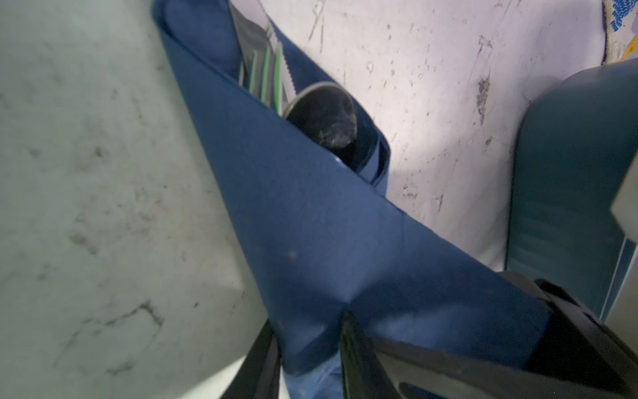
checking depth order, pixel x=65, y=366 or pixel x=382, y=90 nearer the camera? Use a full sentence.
Of pixel x=65, y=366 and pixel x=382, y=90, the camera is closer to pixel x=65, y=366.
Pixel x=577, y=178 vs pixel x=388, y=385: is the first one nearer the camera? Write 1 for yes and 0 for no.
0
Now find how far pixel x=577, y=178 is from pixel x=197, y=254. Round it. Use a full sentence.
Pixel x=197, y=254 and pixel x=577, y=178 are 0.24 metres apart.
